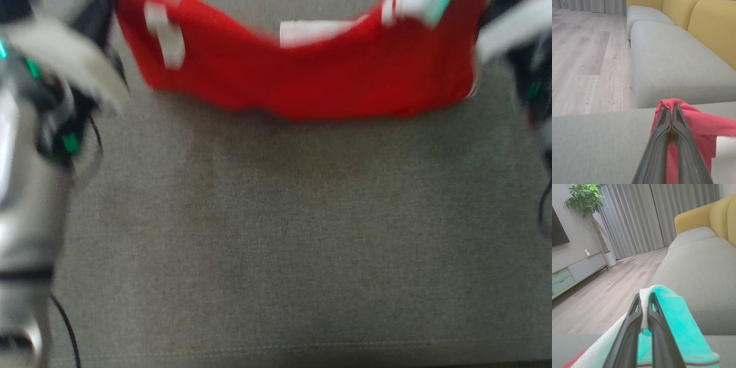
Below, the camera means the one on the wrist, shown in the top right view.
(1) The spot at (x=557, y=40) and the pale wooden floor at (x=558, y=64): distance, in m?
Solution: The 3D distance between the spot at (x=557, y=40) and the pale wooden floor at (x=558, y=64) comes to 0.627 meters.
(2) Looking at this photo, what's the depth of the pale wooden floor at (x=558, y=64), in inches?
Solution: Looking through the camera, the pale wooden floor at (x=558, y=64) is about 48.2 inches away.
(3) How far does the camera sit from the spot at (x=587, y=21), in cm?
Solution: Looking through the camera, the spot at (x=587, y=21) is about 245.4 centimeters away.
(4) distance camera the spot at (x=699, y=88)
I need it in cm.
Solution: From the lens, the spot at (x=699, y=88) is about 52.0 centimeters away.
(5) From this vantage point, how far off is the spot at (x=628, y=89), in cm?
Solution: From the lens, the spot at (x=628, y=89) is about 102.1 centimeters away.
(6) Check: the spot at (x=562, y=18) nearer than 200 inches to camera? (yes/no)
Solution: Yes.
